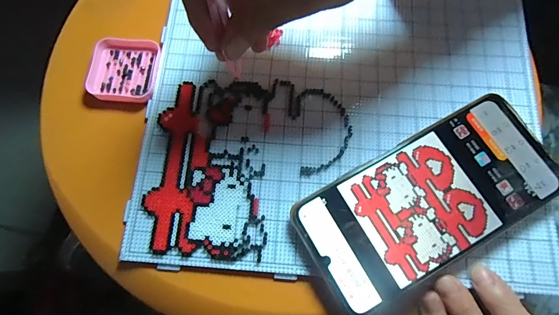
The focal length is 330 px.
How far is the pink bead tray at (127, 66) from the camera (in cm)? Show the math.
Endpoints: (87, 72), (157, 72)
Physical size ≈ 5.4 cm
Size in the image = 157 - 87 = 70 px
Distance = focal length · physical size / size in the image = 330 · 5.4 / 70 = 25.5 cm
